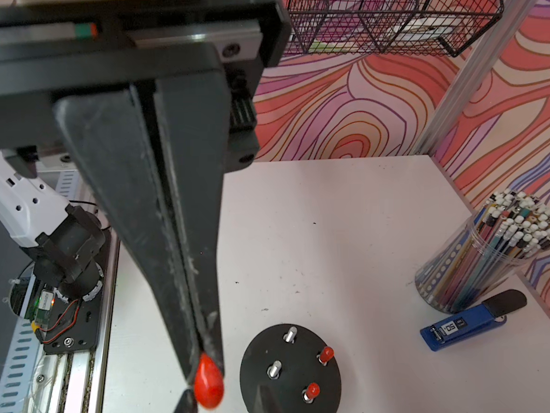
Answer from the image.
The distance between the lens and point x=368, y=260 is 23.5 in.
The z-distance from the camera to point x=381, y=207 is 27.2 in.
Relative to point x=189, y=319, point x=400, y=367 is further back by 15.5 in.
